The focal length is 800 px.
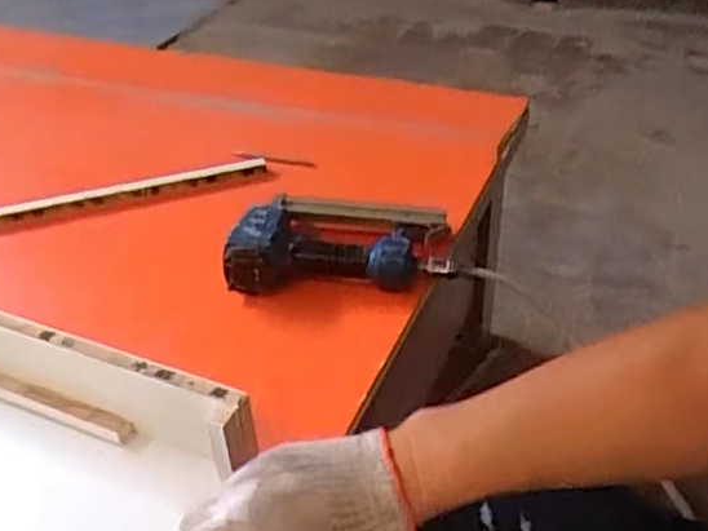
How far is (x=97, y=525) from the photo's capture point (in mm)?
676

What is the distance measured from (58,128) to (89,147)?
62mm

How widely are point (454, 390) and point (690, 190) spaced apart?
0.82 m

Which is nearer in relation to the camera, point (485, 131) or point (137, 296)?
point (137, 296)

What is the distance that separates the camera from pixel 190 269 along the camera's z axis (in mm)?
1114

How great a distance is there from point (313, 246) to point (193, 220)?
26.8 centimetres

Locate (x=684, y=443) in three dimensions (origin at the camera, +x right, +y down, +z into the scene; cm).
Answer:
(19.3, 10.4, 46.9)

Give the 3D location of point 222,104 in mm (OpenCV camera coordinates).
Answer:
(-218, -269, 1316)

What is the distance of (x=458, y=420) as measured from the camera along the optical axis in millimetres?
499

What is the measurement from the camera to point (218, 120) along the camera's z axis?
1349 mm

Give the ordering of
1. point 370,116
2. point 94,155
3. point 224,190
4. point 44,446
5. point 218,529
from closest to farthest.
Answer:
1. point 218,529
2. point 44,446
3. point 224,190
4. point 370,116
5. point 94,155

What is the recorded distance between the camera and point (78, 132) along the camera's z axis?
1.40 meters

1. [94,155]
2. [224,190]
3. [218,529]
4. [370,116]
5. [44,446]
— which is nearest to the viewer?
[218,529]

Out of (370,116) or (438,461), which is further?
(370,116)

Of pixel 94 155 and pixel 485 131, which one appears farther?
pixel 94 155

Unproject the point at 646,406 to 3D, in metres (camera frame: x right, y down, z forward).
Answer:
(0.171, 0.082, 0.469)

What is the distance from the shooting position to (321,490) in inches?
18.22

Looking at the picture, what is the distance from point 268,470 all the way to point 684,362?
0.25 meters

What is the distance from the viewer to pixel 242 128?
1.39 m

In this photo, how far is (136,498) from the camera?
0.68 metres

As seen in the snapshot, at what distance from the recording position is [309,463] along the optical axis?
47.8 cm

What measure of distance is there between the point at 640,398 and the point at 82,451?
46.2 centimetres

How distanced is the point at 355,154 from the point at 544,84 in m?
1.68
